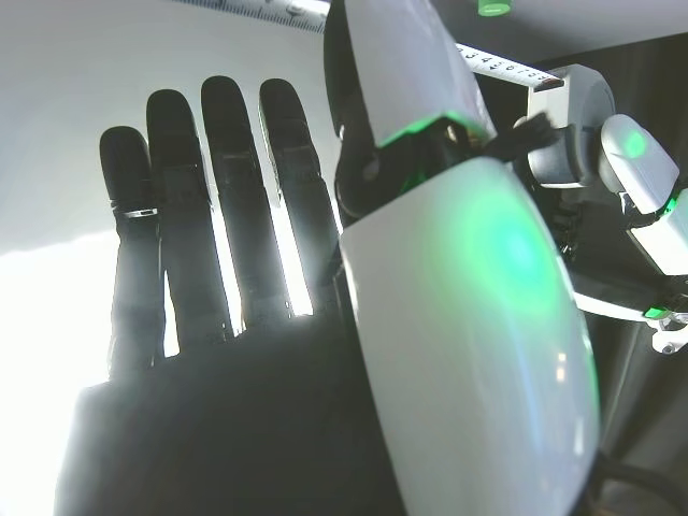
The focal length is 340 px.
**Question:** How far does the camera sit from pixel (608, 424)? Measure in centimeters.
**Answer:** 48.5

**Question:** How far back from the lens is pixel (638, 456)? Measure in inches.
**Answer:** 18.3

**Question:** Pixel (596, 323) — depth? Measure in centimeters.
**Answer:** 49.3

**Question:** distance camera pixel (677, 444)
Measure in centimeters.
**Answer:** 43.9

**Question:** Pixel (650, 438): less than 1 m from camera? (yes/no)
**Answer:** Yes

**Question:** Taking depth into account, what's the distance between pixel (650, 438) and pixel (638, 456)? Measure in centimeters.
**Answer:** 3.3

